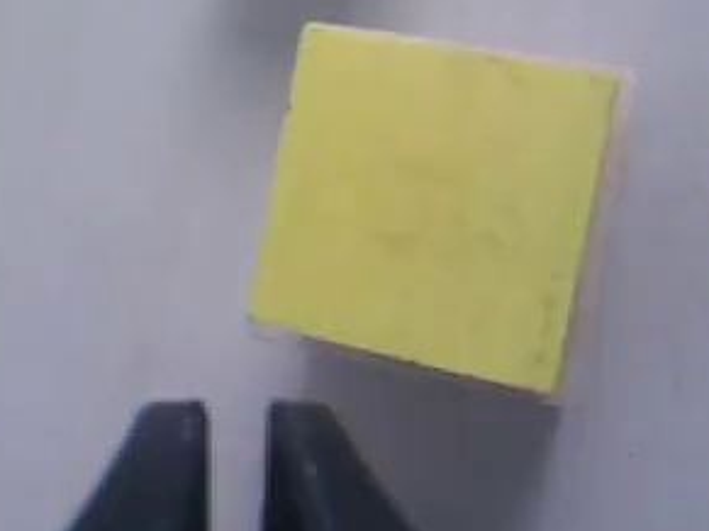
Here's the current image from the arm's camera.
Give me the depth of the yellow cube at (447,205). It's about 22.7 centimetres away.
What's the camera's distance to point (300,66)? 23.0 centimetres, roughly.
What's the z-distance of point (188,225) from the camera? It's about 38.0 centimetres away.
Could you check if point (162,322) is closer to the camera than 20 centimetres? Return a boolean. False
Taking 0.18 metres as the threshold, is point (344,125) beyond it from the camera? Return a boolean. True
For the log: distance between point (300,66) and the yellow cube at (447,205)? Approximately 3.9 centimetres.
